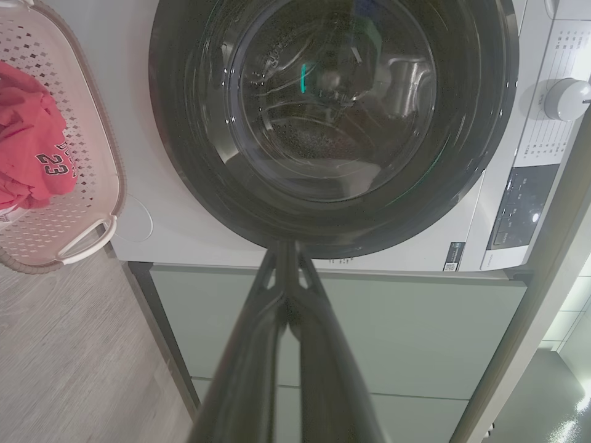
**Question:** Give the 3D distance separating the door at (333, 122) and point (177, 17). Report lengths in cm. Tell me briefly.
**Answer:** Roughly 25.7 cm.

**Question:** Give the 3D distance separating the basket at (86, 160) and point (175, 125). Report lengths in cm. Tell me briefly.
**Answer:** Roughly 17.2 cm.

**Question:** Give the 3D distance separating the white dial at (567, 98) and point (283, 168). Report lengths in cm. Tell me briefly.
**Answer:** Roughly 42.5 cm.

